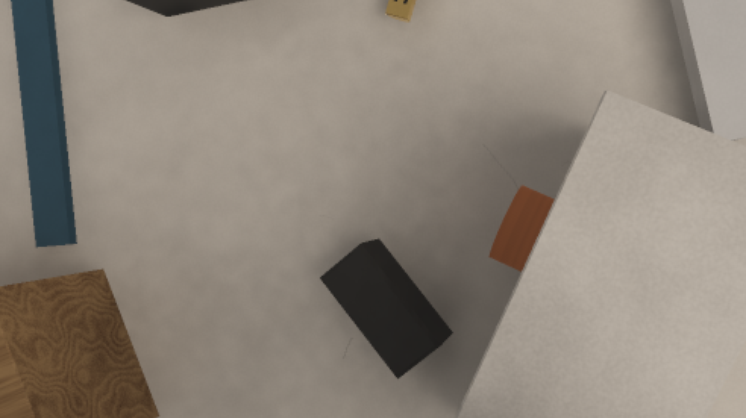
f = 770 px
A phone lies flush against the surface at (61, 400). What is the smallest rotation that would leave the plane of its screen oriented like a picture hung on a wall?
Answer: ~0 degrees
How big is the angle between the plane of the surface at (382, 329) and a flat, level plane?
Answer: ~0 degrees
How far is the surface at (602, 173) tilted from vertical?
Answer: ~90 degrees
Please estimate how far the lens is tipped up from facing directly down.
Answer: ~16 degrees
